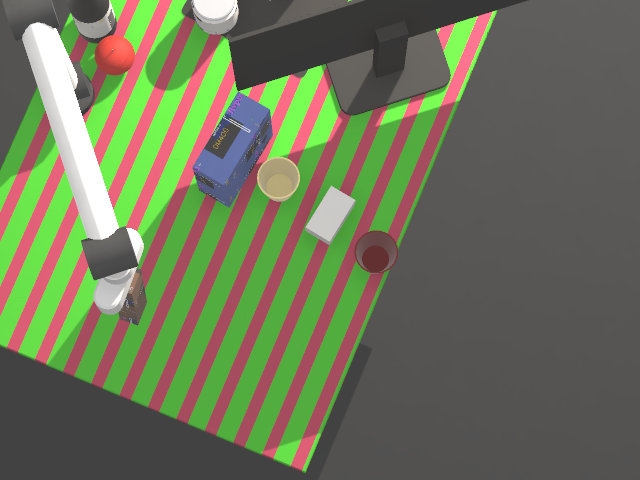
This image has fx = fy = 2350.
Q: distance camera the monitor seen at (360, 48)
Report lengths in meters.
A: Maybe 4.29 meters.
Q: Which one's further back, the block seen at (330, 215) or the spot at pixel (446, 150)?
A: It's the spot at pixel (446, 150).
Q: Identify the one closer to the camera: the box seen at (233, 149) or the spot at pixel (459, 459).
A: The box seen at (233, 149) is closest.
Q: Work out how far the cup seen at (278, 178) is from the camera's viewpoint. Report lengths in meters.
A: Roughly 4.43 meters from the viewpoint.
